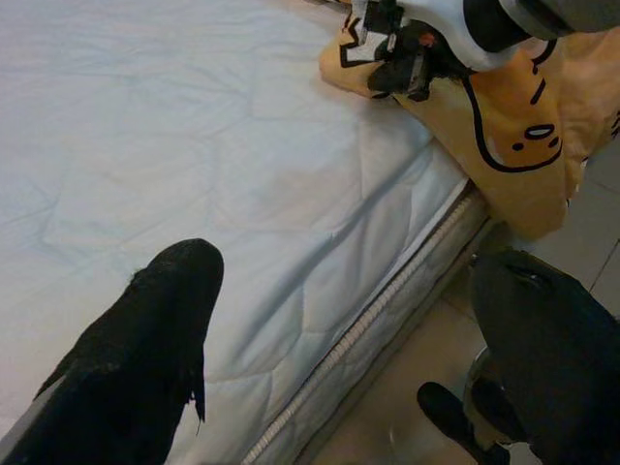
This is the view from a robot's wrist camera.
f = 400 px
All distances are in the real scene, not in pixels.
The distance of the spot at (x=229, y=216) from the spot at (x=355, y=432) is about 65.7cm.
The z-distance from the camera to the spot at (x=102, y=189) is 31.6cm.
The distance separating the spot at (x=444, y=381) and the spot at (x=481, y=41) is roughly 74.8cm.
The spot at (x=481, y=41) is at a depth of 23.0cm.
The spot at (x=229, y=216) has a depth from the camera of 30.0cm.
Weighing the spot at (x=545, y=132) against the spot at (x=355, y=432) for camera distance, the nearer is the spot at (x=545, y=132).
